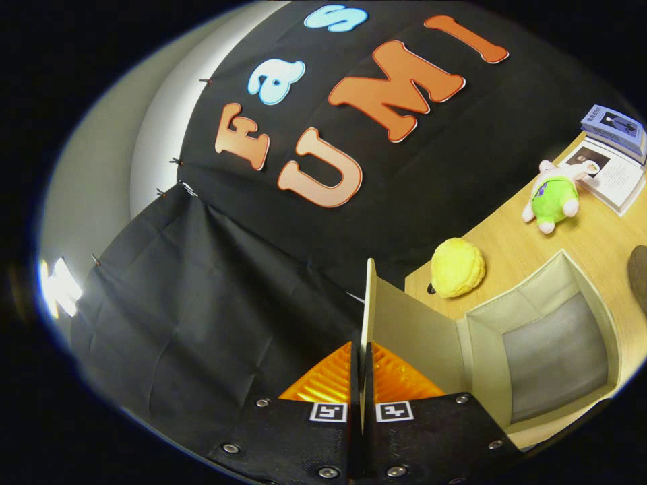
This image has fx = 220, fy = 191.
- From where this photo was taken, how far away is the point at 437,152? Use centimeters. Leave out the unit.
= 57.4
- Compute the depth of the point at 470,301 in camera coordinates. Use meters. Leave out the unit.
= 0.463
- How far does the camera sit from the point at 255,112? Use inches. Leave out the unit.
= 27.3
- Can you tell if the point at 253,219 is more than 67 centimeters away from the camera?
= Yes.
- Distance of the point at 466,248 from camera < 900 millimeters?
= Yes.
